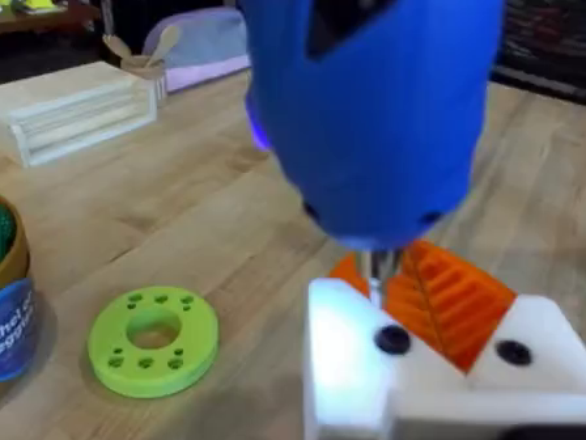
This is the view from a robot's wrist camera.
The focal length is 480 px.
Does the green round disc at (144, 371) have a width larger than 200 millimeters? nope
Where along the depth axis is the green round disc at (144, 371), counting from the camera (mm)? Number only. 308
